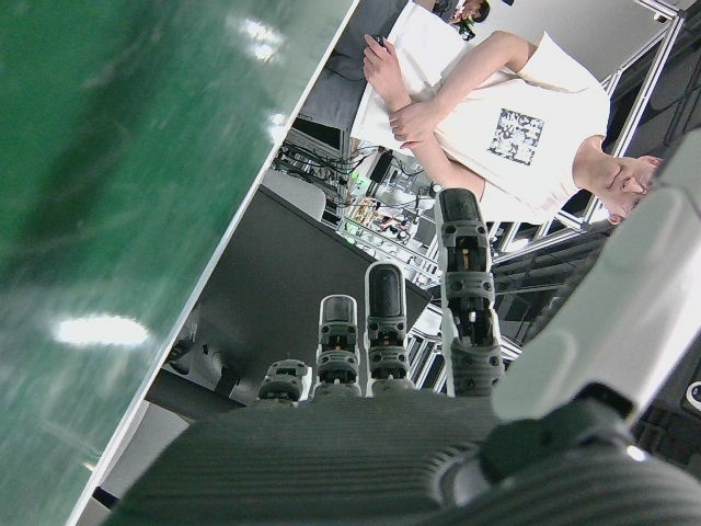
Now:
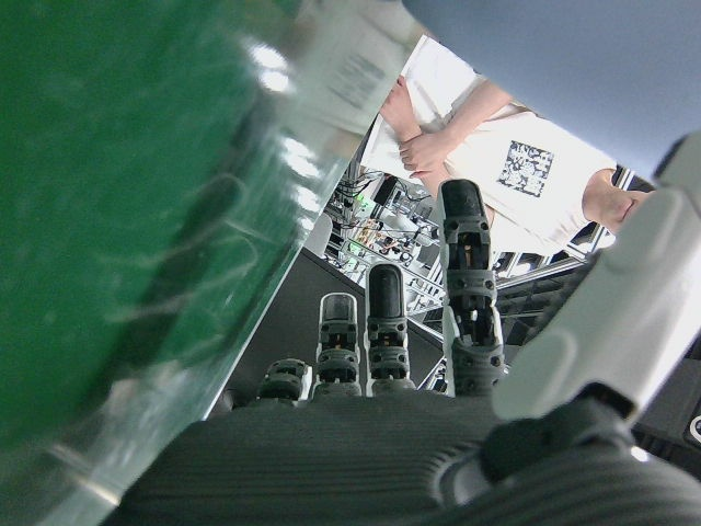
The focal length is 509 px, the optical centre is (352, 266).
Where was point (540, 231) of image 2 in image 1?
[531, 200]
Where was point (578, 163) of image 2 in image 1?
[568, 131]
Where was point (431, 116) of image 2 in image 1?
[420, 85]
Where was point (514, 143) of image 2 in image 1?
[504, 110]
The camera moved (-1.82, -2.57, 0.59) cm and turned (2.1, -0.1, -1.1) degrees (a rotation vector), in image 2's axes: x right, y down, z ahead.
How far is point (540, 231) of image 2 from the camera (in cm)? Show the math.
Same point in image 1: (531, 200)
Lens distortion: small
With the camera's turn undone = (531, 200) rotated by (-2.1, 0.1, 1.1) degrees = (532, 222)
Disparity in y = 222 - 231 = -9 px, too small to triangulate
Depth by eye ≈ 135.4 cm
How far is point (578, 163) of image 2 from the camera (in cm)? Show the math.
Same point in image 1: (568, 131)
Lens distortion: small
With the camera's turn undone = (568, 131) rotated by (-2.1, 0.1, 1.1) degrees = (569, 155)
Disparity in x = 569 - 578 = -9 px, too small to triangulate
Depth by eye ≈ 131.1 cm
